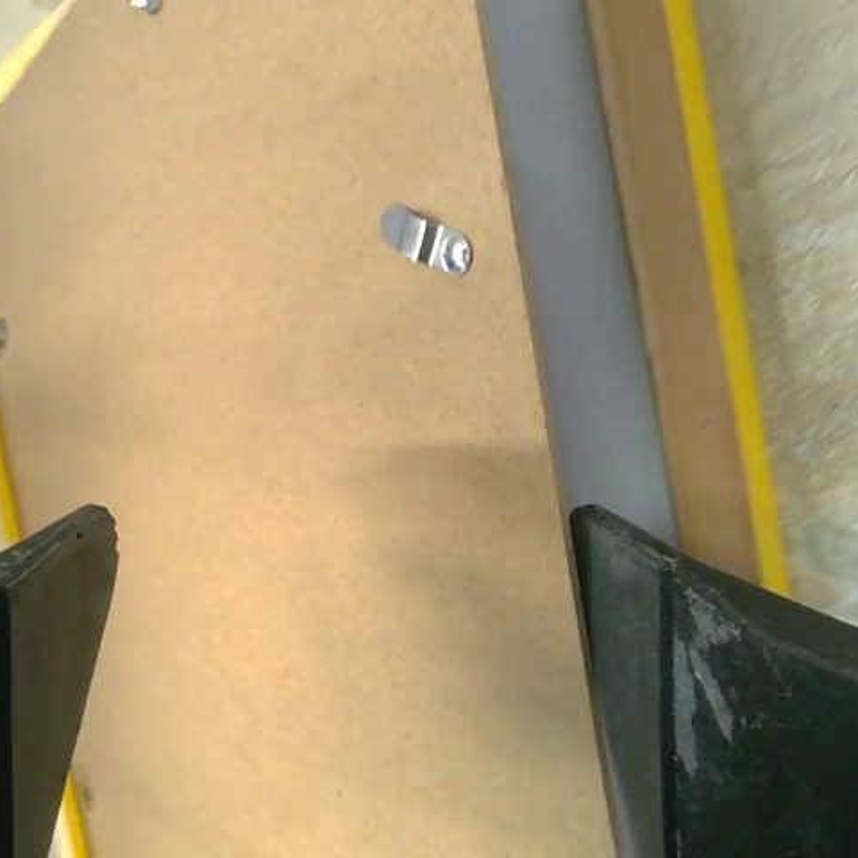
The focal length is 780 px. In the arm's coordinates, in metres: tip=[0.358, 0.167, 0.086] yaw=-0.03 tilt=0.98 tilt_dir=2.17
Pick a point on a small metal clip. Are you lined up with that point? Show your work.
Small metal clip: pixel (437, 245)
Where the gripper would land if lowered vertically: (450, 489)
Gap right in the picture ≈ -0.004 m
Gap up in the picture ≈ 0.054 m
Picture right, in the arm's axes = (cos(yaw), sin(yaw)) = (cos(-0.03), sin(-0.03)) = (1.000, -0.030)
Picture up, in the arm's axes = (-sin(yaw), cos(yaw)) = (0.030, 1.000)
Move = gap right × picture right + gap up × picture up = -0.004 × (1.000, -0.030) + 0.054 × (0.030, 1.000) = (-0.002, 0.054) m
Goal = tip + move = (0.358, 0.167) + (-0.002, 0.054) = (0.356, 0.221) m
Distance to move = √((-0.002)² + 0.054²) = 0.054 m
Lined up (within 0.02 m)? 0.054 ≥ 0.02, so no
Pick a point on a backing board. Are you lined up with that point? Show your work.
Backing board: pixel (269, 388)
Where the gripper would land if lowered vertically: (450, 489)
Gap right in the picture ≈ -0.065 m
Gap up in the picture ≈ 0.019 m
Picture right, in the arm's axes = (cos(yaw), sin(yaw)) = (cos(-0.03), sin(-0.03)) = (1.000, -0.030)
Picture up, in the arm's axes = (-sin(yaw), cos(yaw)) = (0.030, 1.000)
Move = gap right × picture right + gap up × picture up = -0.065 × (1.000, -0.030) + 0.019 × (0.030, 1.000) = (-0.064, 0.021) m
Goal = tip + move = (0.358, 0.167) + (-0.064, 0.021) = (0.294, 0.188) m
Distance to move = √((-0.064)² + 0.021²) = 0.067 m
Lined up (within 0.02 m)? 0.067 ≥ 0.02, so no
